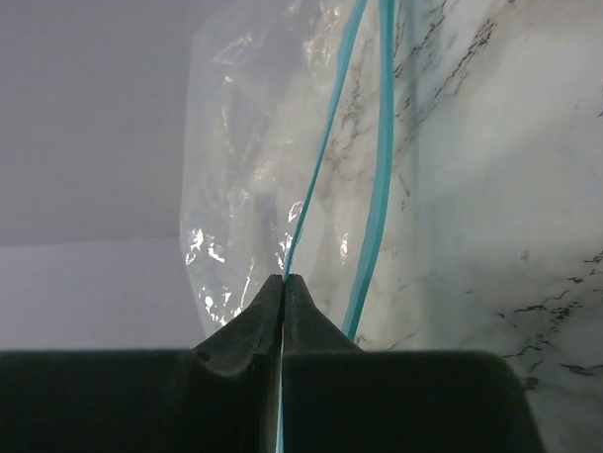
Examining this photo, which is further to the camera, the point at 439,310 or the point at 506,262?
the point at 439,310

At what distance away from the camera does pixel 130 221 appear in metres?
0.80

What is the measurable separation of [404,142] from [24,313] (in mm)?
976

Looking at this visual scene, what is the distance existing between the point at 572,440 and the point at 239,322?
8.6 centimetres

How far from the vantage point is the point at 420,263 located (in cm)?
15.4

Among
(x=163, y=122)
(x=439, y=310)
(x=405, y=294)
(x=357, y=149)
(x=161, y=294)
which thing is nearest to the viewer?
(x=439, y=310)

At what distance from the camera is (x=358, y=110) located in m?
0.21

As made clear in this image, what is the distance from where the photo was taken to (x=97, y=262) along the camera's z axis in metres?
0.91

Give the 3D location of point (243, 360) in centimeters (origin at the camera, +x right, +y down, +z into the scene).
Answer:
(-1.0, 2.4, 6.9)

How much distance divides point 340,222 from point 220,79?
21.0 cm

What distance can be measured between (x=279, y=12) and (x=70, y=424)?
0.31 m

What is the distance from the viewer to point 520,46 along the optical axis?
0.344ft

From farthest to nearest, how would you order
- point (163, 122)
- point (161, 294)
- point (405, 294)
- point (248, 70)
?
point (161, 294)
point (163, 122)
point (248, 70)
point (405, 294)

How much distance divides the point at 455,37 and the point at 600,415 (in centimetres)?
11.7

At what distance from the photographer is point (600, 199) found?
85mm

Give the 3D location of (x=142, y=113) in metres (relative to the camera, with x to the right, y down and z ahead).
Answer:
(-0.168, -0.120, 0.411)

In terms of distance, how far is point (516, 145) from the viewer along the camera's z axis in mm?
107

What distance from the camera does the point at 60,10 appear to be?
0.27 meters

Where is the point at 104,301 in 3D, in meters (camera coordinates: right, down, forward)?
(-0.457, 0.173, 0.894)

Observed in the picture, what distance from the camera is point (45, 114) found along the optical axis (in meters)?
0.39

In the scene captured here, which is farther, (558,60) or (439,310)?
(439,310)

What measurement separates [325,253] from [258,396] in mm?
199

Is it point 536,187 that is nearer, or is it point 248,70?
point 536,187
